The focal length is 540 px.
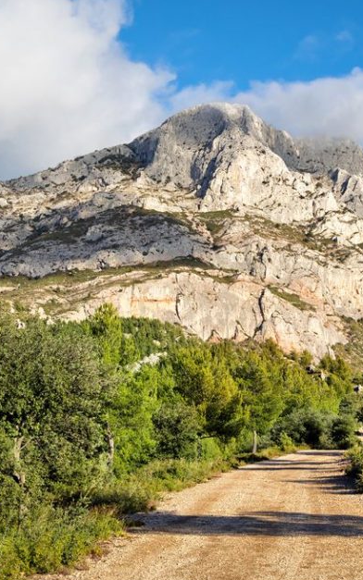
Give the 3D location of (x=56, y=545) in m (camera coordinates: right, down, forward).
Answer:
(-2.96, 6.09, 12.94)

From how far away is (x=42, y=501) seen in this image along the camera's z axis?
1497 cm

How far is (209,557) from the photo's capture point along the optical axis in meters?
13.8

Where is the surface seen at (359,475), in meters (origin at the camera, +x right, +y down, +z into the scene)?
(10.24, 10.72, 31.02)

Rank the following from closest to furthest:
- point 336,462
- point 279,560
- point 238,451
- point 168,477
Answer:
point 279,560
point 168,477
point 336,462
point 238,451

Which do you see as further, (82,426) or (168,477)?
(168,477)

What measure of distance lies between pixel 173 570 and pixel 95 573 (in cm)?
179

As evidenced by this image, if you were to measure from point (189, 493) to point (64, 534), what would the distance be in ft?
53.6

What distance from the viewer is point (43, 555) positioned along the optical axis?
40.5 ft

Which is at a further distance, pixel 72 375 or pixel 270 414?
pixel 270 414

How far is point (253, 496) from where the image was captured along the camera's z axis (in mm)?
27400

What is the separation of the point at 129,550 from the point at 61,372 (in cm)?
529

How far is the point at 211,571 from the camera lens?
12.3m

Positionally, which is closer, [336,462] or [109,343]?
[109,343]

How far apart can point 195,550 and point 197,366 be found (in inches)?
1566

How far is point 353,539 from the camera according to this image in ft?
51.0

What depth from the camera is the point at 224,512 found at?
22.2 metres

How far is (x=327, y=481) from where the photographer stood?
33.9 m

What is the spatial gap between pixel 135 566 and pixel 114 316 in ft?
91.0

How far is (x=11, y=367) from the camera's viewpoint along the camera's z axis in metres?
15.8

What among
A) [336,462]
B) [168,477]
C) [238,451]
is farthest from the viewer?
[238,451]

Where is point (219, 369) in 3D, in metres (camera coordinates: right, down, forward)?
(4.23, 8.81, 59.71)

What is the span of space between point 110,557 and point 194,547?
2475 mm
